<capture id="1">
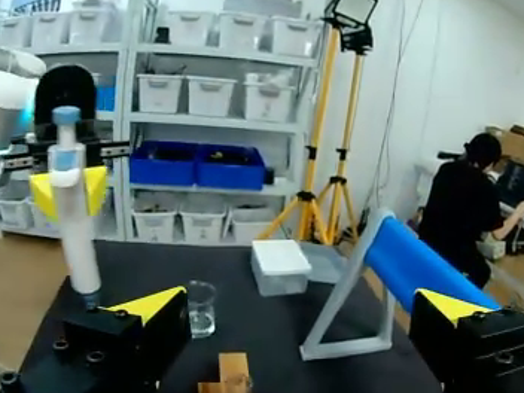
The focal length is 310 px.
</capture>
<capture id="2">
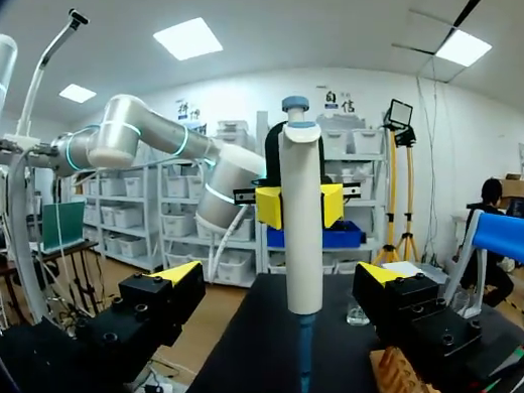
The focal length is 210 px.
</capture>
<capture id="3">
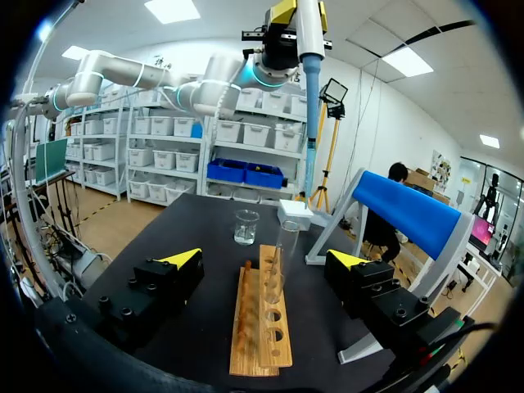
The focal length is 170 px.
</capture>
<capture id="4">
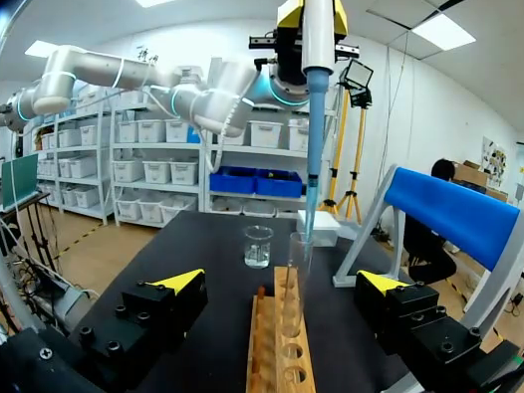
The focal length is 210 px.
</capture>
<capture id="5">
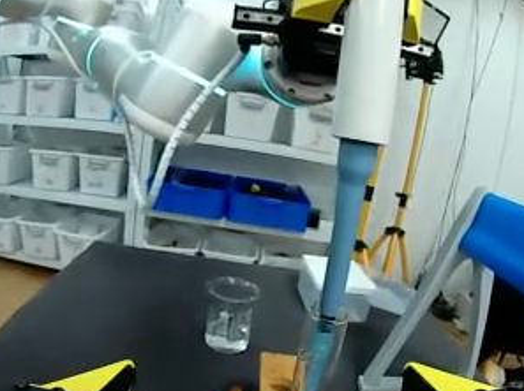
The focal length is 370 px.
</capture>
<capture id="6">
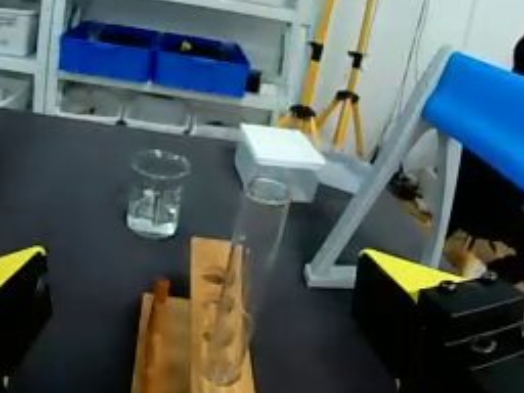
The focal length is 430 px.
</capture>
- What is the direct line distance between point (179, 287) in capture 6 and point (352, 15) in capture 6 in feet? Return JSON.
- {"result_ft": 7.5}
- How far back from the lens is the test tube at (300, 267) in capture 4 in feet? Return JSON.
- {"result_ft": 0.6}
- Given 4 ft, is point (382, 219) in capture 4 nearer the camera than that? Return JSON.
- {"result": false}
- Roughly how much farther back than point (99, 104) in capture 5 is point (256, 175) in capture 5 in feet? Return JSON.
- {"result_ft": 1.9}
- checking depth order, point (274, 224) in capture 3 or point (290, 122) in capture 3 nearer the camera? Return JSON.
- {"result": "point (274, 224) in capture 3"}
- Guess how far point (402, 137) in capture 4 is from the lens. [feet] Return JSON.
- {"result_ft": 7.3}
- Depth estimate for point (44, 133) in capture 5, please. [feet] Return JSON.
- {"result_ft": 7.4}
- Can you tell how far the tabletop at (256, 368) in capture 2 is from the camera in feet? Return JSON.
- {"result_ft": 0.9}
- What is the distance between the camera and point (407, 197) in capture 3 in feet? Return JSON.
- {"result_ft": 0.7}
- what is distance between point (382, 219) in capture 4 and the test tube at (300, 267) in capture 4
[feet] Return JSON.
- {"result_ft": 9.3}
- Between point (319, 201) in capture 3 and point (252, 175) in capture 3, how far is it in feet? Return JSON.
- {"result_ft": 3.0}
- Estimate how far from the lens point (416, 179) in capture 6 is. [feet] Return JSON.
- {"result_ft": 9.2}
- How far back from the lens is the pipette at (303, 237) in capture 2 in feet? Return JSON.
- {"result_ft": 0.4}
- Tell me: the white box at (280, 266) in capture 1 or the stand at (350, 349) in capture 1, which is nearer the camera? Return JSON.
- {"result": "stand"}
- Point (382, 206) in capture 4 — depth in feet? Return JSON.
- {"result_ft": 1.1}
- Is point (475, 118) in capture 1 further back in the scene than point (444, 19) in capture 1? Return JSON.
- {"result": true}
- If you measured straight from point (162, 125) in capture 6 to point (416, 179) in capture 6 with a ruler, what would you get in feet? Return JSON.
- {"result_ft": 5.7}
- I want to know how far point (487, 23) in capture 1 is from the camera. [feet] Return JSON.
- {"result_ft": 7.5}
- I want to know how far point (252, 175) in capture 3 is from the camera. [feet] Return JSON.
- {"result_ft": 6.0}
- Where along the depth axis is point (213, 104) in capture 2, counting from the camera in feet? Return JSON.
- {"result_ft": 8.6}
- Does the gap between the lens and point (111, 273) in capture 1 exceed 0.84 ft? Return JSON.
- {"result": true}
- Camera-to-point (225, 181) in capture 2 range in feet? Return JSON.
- {"result_ft": 1.3}
